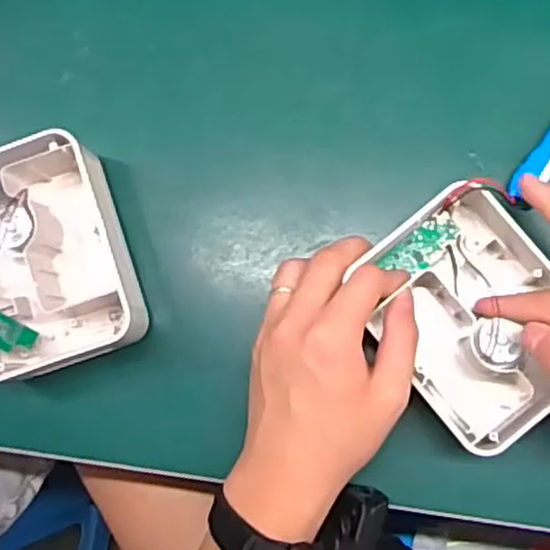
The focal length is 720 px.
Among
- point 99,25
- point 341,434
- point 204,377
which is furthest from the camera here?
point 99,25

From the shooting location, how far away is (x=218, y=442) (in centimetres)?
41.5

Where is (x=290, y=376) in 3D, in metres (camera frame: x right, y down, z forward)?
(0.008, 0.052, 0.362)

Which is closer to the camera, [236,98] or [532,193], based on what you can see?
[532,193]

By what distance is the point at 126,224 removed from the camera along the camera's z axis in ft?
1.480

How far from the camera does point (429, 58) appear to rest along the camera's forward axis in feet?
1.461

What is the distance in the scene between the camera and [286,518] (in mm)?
360

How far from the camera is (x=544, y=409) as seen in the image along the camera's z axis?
0.366 meters

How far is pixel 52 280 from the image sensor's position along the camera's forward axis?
0.444m

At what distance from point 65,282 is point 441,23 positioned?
0.922ft

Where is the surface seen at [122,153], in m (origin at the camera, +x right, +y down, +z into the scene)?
(-0.096, -0.076, 0.462)

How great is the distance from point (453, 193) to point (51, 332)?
0.830 feet

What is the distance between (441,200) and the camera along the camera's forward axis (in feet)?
1.290

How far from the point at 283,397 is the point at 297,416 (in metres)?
0.013

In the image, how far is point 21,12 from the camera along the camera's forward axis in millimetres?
480

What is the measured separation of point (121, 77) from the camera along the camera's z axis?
474 millimetres

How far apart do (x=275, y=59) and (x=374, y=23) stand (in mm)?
65

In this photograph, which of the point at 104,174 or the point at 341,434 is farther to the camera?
the point at 104,174

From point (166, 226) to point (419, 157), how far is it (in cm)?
16.1

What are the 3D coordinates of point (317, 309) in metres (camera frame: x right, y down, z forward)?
(0.022, 0.018, 0.367)

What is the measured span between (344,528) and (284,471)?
0.175ft

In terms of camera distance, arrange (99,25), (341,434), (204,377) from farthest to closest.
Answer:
(99,25), (204,377), (341,434)

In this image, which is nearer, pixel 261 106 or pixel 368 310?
pixel 368 310
